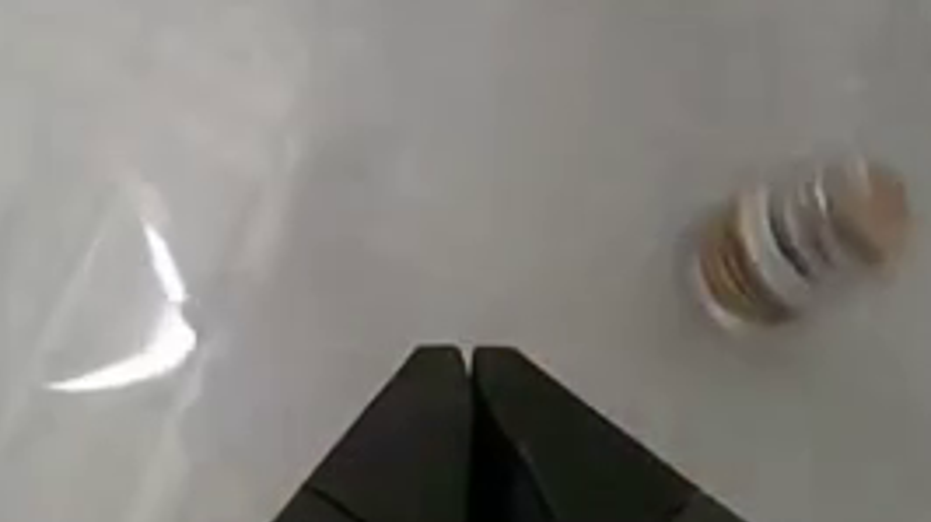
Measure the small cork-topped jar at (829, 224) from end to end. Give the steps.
Physical size: about 6.1 cm
Edges: (700, 289), (904, 187)
Apparent size = sqrt((904 - 700)^2 + (289 - 187)^2) = 228 px
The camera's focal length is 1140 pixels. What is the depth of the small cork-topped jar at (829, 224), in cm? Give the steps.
Depth = focal length * physical size / apparent size = 1140 * 6.1 / 228 = 30.5 cm
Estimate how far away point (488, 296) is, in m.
0.31
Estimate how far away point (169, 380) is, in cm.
26.2
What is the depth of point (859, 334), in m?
0.36
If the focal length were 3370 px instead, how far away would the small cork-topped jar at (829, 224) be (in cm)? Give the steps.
Depth = focal length * physical size / apparent size = 3370 * 6.1 / 228 = 90.2 cm
